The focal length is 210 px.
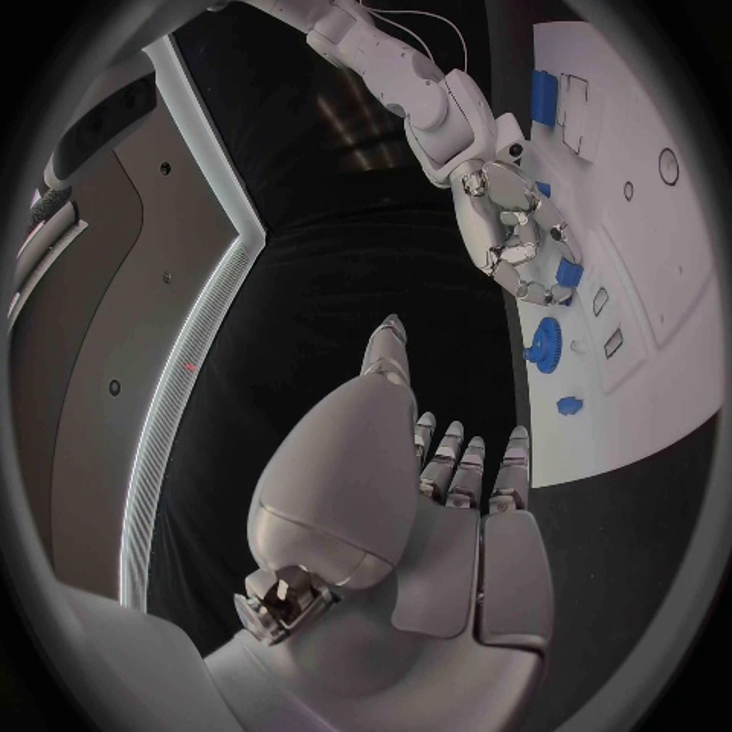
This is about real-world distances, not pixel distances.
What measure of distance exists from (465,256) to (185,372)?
5.624ft

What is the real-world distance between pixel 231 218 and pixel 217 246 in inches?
8.46

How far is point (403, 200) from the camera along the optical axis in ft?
3.668

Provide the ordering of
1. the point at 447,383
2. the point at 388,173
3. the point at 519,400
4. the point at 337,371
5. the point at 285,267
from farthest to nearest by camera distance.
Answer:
the point at 285,267 > the point at 388,173 > the point at 337,371 > the point at 447,383 > the point at 519,400

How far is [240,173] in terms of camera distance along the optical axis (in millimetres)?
1200

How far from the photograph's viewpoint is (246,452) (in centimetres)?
79.2

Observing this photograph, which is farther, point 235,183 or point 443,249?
point 235,183

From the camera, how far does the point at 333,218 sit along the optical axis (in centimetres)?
134.7

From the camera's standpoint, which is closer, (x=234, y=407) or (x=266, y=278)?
(x=234, y=407)

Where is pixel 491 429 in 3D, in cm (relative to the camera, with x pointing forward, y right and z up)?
(55.2, 36.6, -14.6)

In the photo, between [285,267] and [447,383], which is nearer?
[447,383]

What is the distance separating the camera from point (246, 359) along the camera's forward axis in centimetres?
101.8

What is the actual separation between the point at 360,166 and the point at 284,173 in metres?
0.579

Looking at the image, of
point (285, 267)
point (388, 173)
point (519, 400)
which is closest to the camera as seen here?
point (519, 400)

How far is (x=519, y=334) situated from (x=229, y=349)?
1.358 metres

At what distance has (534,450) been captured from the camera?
0.745ft

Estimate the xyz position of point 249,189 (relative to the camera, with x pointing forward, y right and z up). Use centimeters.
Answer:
(130.5, -98.1, 116.9)

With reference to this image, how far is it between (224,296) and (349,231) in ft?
3.189

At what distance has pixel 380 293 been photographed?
0.913 m

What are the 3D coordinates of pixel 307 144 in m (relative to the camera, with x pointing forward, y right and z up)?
(0.992, -0.390, 1.131)

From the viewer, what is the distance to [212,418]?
3.040 ft

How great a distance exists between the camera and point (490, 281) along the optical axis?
776 mm

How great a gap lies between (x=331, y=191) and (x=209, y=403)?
131.0 cm
